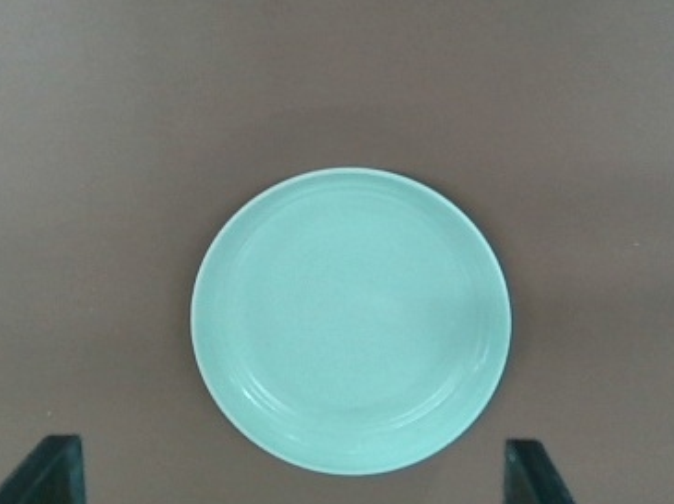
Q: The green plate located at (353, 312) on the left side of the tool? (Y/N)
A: N
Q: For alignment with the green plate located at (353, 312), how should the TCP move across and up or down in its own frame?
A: Move 1.7 cm to the right and 5.1 cm down.
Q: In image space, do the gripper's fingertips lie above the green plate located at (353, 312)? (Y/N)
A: N.
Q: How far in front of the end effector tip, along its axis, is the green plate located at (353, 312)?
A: 29.5 cm in the pointing direction.
